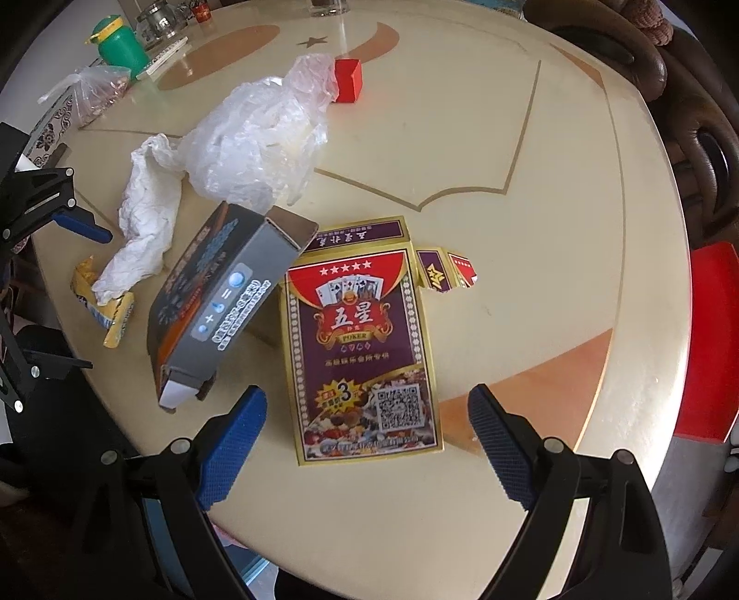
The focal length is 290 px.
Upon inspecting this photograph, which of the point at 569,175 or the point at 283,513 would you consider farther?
the point at 569,175

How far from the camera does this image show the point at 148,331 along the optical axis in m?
0.110

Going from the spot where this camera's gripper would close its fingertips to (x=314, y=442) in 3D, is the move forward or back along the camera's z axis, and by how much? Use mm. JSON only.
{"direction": "back", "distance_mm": 27}

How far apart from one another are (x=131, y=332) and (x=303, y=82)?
0.178 meters

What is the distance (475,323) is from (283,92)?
0.137 metres

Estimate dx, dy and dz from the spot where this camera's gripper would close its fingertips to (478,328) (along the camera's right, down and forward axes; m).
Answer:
(0.053, -0.028, 0.000)

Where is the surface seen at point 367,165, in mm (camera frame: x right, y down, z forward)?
(0, -88, 155)

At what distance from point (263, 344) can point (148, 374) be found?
3.39 inches

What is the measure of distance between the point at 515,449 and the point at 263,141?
0.142m

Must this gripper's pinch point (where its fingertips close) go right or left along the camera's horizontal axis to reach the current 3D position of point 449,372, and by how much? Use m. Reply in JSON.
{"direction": "right", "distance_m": 0.037}

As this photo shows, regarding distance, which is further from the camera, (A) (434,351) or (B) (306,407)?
(A) (434,351)

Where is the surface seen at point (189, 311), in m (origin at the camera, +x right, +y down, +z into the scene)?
(-0.066, 0.000, 0.091)

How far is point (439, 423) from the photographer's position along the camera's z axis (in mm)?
101

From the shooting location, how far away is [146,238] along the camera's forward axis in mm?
127

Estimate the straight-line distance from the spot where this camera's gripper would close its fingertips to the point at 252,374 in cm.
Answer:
5.8

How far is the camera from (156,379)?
0.093 metres

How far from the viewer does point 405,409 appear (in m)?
0.103

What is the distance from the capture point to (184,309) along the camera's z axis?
0.093 metres

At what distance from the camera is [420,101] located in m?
0.168

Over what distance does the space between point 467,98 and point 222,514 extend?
332 mm

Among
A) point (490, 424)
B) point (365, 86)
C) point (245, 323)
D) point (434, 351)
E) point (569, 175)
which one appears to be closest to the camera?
point (490, 424)

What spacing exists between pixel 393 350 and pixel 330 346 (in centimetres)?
2.4

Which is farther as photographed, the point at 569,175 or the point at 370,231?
the point at 569,175

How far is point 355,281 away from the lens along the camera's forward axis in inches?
4.54

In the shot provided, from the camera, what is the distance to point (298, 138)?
4.16 inches

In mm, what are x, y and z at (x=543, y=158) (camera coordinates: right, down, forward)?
(127, -110, 152)

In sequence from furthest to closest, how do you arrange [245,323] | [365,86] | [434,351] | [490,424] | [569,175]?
[365,86], [569,175], [434,351], [245,323], [490,424]
